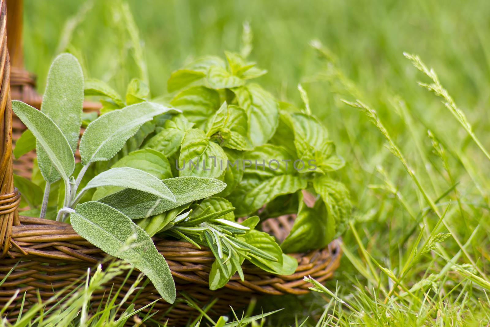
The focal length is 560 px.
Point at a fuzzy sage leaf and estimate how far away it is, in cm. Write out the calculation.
Pixel: (62, 106)
Endpoints: (52, 182), (69, 53)
Size in pixels = sqrt((69 - 52)^2 + (182 - 53)^2) = 130 px
Actual size: about 7.5 cm
Distance from the camera = focal length * actual size / size in pixels = 560 * 7.5 / 130 = 32.3 cm
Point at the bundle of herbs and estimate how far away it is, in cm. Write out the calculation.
Pixel: (183, 169)
Endpoints: (17, 144), (348, 193)
Size in pixels = sqrt((348 - 17)^2 + (193 - 144)^2) = 335 px
Actual size: about 19.4 cm
Distance from the camera = focal length * actual size / size in pixels = 560 * 19.4 / 335 = 32.4 cm
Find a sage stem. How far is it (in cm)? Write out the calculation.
Pixel: (45, 200)
Endpoints: (41, 218), (48, 183)
Size in pixels = sqrt((48 - 41)^2 + (218 - 183)^2) = 36 px
Actual size: about 2.0 cm
Distance from the camera = focal length * actual size / size in pixels = 560 * 2.0 / 36 = 31.1 cm
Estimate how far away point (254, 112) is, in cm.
35.5
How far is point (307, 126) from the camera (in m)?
0.365
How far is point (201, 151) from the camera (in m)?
0.317
